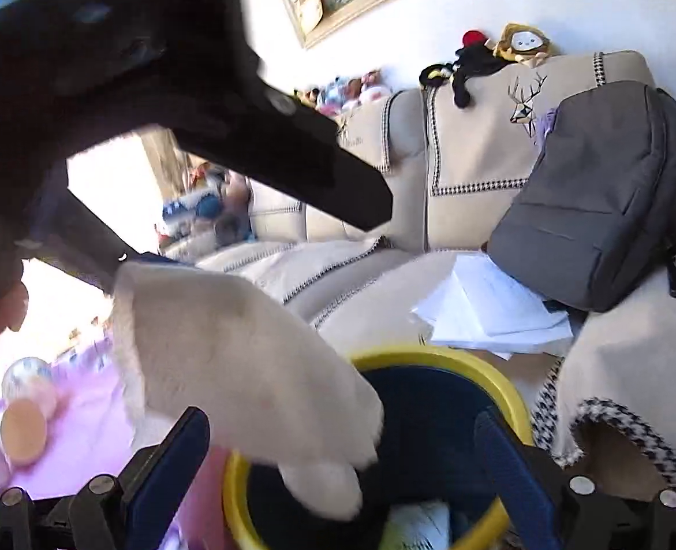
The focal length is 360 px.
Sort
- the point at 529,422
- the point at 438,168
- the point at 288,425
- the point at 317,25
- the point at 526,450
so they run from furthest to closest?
the point at 317,25 > the point at 438,168 > the point at 529,422 > the point at 288,425 > the point at 526,450

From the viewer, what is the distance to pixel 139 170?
2571 millimetres

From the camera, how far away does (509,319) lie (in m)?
0.488

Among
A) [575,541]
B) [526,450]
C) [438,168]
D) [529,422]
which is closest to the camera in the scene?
[575,541]

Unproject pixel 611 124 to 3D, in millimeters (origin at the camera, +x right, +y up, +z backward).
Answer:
(456, 273, -428)

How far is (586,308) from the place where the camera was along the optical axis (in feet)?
1.322

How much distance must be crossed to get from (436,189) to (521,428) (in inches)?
39.56

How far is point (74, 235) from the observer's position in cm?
11.3

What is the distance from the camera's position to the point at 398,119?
1.189m

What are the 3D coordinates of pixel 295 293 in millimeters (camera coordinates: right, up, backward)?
(-125, -55, -1046)

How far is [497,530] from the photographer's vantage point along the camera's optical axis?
0.456 feet

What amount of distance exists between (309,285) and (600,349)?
0.852 m

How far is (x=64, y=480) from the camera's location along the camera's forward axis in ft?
0.676

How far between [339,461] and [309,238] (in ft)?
5.217

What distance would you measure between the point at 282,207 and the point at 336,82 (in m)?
0.731

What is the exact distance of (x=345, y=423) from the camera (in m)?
0.171

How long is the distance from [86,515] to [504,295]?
1.963 feet

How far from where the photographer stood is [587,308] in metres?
0.402

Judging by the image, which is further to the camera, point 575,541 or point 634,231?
point 634,231

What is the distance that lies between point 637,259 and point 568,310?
147mm

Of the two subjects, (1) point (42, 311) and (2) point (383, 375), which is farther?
(1) point (42, 311)

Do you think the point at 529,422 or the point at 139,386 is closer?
the point at 139,386

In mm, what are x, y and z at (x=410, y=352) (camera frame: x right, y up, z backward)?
(66, -70, -312)
